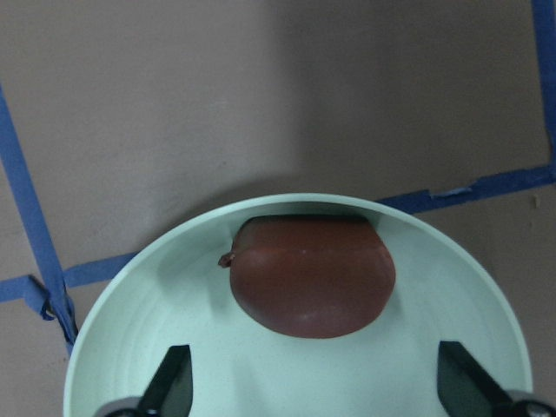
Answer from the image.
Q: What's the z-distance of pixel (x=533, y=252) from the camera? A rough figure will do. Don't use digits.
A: one hundred ninety-two millimetres
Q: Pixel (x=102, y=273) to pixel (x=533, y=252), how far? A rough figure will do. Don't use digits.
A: two hundred three millimetres
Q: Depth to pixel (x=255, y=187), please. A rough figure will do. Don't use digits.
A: one hundred eighty-one millimetres
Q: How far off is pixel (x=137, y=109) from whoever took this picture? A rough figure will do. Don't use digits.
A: one hundred seventy-four millimetres
